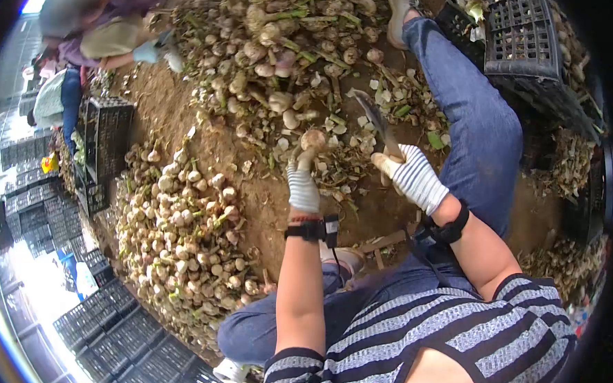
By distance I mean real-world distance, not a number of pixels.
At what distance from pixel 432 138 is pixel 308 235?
0.442 m

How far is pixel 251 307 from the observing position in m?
0.439

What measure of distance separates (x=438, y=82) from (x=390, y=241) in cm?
48.8

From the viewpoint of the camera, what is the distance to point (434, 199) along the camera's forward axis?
0.872ft

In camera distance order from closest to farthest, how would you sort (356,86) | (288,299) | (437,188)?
(437,188)
(288,299)
(356,86)

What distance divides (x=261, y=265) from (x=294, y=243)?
0.469 meters

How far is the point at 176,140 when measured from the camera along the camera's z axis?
741mm

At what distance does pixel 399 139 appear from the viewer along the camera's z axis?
56.1 centimetres

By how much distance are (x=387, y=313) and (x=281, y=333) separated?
180mm

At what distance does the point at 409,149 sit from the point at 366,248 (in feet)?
1.341

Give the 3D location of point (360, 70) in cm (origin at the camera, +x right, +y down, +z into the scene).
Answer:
(15.8, -34.1, 51.8)

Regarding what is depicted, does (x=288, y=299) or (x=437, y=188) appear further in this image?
(x=288, y=299)

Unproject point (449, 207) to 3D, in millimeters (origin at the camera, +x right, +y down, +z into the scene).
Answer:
(206, 23, 254)

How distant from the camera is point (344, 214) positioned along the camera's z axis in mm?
641

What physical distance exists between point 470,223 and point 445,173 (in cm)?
12.6

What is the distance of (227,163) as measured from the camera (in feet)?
2.300

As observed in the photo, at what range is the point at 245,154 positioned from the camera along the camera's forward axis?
2.222 ft

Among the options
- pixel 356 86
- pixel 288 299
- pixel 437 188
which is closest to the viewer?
pixel 437 188

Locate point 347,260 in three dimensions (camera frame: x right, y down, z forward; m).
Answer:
(0.122, 0.200, 0.589)

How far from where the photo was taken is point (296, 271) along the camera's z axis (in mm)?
348

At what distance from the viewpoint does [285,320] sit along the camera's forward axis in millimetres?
314

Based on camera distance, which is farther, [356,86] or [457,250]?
[356,86]

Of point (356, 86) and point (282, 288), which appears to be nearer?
point (282, 288)
